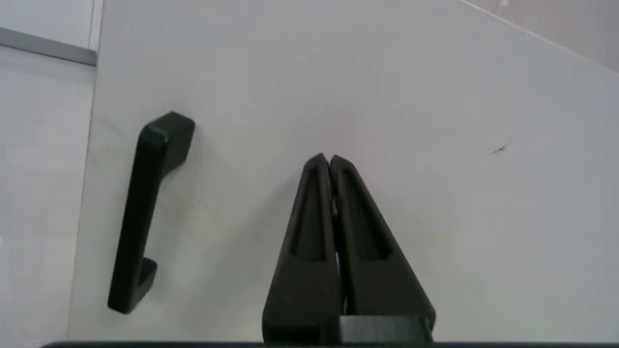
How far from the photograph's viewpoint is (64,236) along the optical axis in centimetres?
82.2
